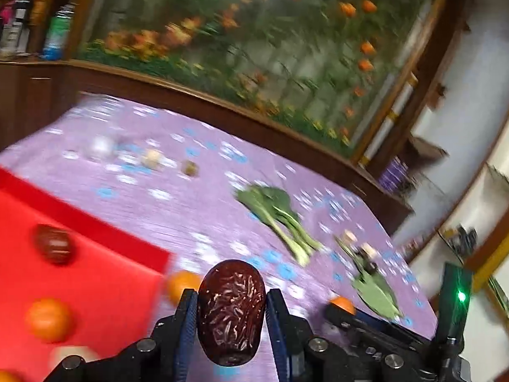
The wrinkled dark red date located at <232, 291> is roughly 3 centimetres across.
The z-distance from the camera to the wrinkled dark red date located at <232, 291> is 11 centimetres.
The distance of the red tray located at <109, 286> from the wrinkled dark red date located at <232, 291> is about 14 centimetres.
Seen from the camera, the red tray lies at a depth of 20 centimetres.
